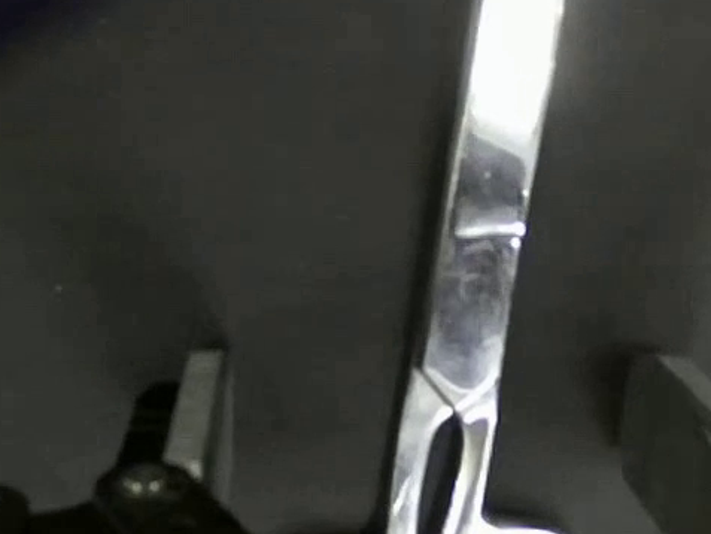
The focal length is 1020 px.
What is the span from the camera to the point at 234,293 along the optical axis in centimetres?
15.6

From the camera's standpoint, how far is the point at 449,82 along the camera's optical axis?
0.486ft

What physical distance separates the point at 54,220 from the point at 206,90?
0.098 feet

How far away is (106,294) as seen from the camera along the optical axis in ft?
0.502

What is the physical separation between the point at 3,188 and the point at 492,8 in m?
0.074

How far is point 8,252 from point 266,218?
0.129 ft

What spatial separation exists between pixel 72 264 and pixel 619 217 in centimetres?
8.3

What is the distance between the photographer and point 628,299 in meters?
0.165

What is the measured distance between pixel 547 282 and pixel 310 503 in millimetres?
53

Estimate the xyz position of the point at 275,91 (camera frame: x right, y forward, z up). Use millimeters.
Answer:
(-12, 145, 25)

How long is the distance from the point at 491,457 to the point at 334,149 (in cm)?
5.9

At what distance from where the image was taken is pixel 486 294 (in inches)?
6.30

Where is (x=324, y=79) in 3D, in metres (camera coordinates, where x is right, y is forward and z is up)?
(-0.005, 0.146, 0.027)

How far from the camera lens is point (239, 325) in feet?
0.518

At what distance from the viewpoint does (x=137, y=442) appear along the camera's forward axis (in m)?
0.133

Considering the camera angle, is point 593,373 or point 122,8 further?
point 593,373

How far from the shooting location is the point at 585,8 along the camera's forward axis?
0.483ft

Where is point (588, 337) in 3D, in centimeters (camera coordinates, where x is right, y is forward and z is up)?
(3.6, 16.6, -1.1)

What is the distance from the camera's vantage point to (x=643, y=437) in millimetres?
162
